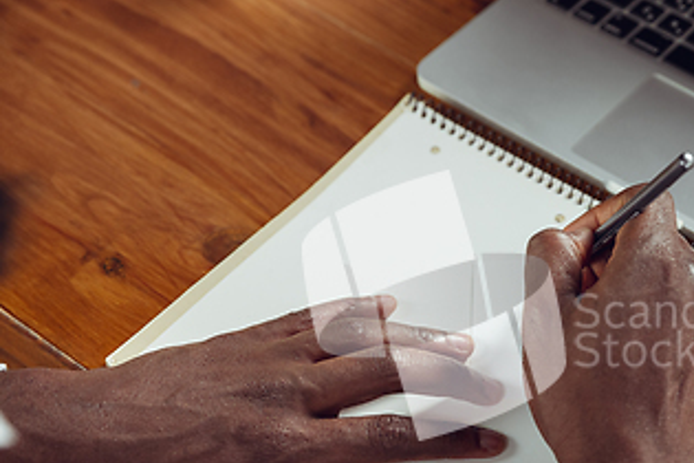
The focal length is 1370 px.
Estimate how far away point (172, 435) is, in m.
0.623
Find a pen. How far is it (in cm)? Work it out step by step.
Position in the image: (640, 201)
Endpoints: (589, 252), (690, 155)
Size in the image = √((690 - 589)² + (252 - 155)²) = 140 px
True size ≈ 6.5 cm
Distance from the camera = focal length × true size / size in the image = 1370 × 6.5 / 140 = 63.6 cm
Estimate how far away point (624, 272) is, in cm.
61.3
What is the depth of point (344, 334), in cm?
64.5
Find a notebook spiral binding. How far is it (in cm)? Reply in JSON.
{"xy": [595, 195], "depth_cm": 74.2}
